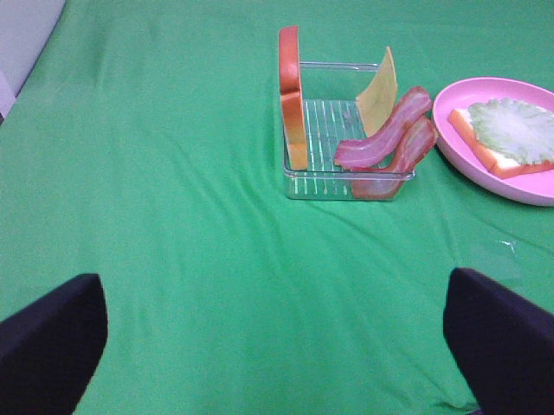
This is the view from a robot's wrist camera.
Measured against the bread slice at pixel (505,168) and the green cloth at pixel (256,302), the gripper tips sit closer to the green cloth.
